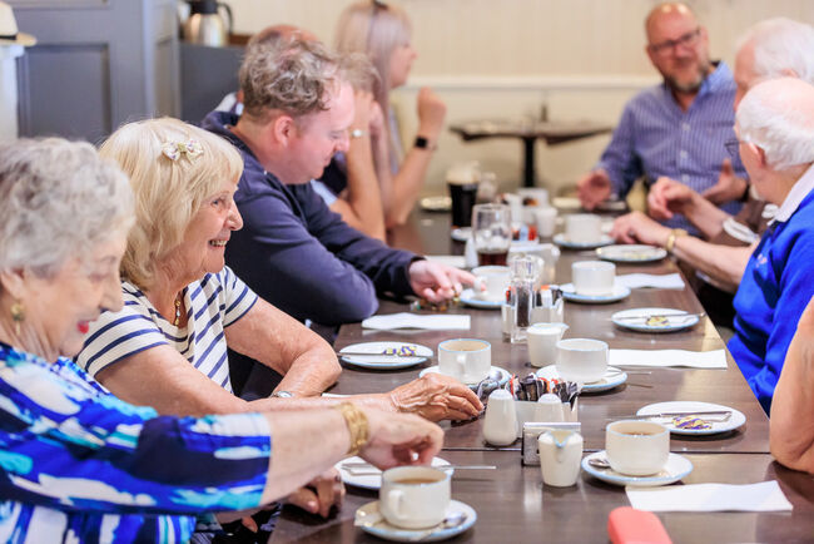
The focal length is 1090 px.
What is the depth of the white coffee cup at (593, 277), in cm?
275.0
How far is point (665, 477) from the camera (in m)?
1.528
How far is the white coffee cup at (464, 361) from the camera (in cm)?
199.3
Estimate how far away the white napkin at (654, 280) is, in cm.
294.9
